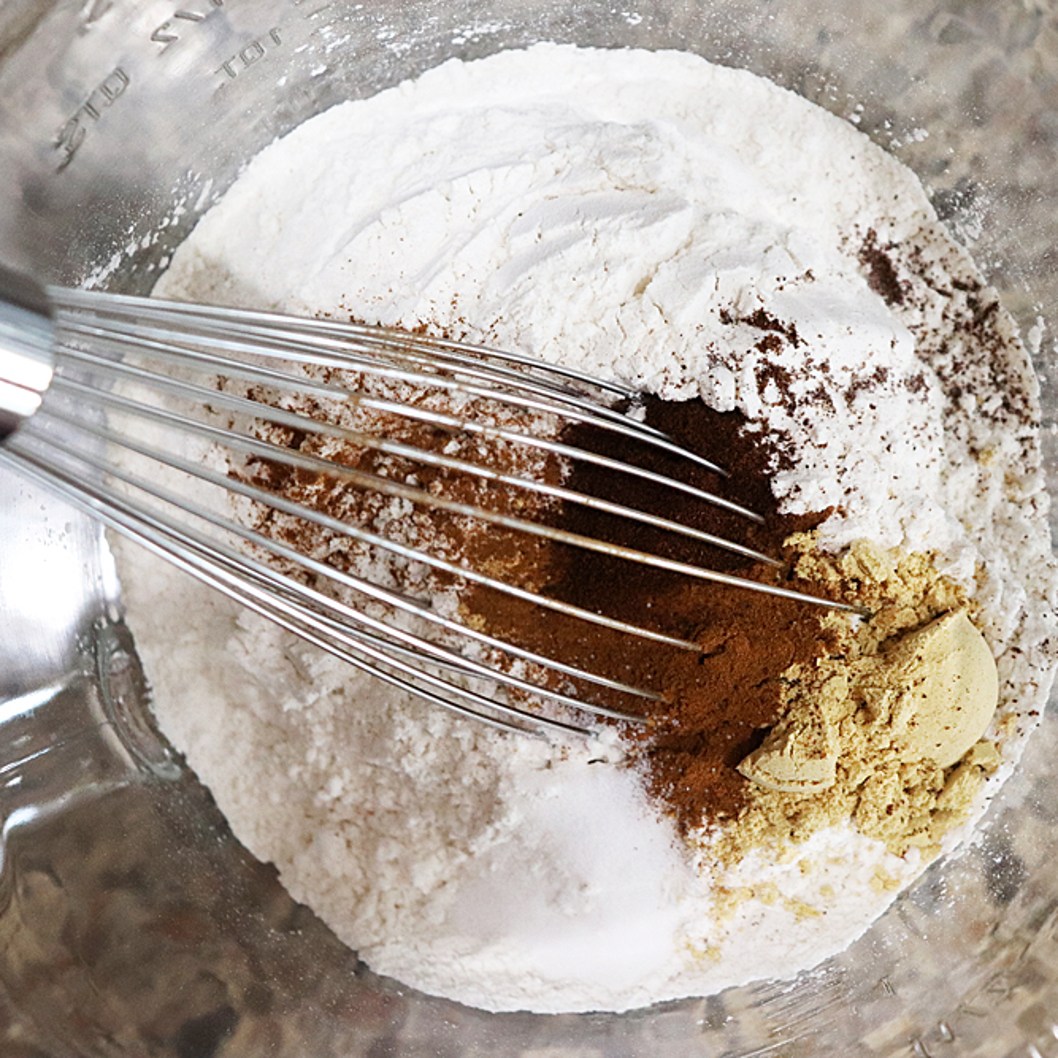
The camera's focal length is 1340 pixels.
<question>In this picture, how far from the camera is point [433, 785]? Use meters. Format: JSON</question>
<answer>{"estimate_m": 0.204}</answer>
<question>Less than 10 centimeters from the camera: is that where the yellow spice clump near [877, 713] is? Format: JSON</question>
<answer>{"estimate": false}</answer>
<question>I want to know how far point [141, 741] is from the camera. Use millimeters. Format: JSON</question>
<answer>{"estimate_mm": 218}</answer>
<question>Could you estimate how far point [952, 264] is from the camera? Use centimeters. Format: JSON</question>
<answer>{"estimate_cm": 22.0}</answer>
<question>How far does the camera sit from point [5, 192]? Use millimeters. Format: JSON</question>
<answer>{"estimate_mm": 201}</answer>
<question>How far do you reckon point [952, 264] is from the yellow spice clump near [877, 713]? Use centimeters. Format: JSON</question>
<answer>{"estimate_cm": 7.7}</answer>
